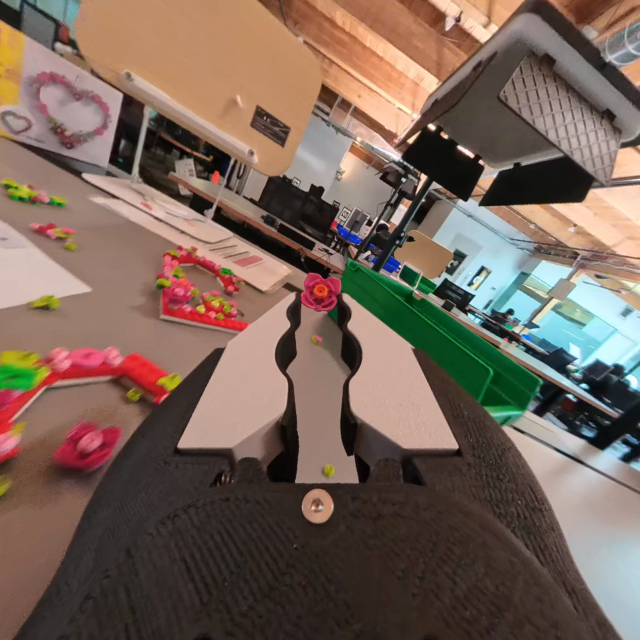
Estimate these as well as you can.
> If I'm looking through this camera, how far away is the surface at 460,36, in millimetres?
3300 millimetres
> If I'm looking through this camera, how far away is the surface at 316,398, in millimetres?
261 millimetres
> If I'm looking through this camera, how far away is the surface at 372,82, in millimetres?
4687 millimetres
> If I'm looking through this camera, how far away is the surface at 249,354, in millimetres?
93 millimetres
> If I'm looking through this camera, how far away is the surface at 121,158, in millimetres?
3624 millimetres
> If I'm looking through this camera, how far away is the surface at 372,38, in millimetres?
4216 millimetres
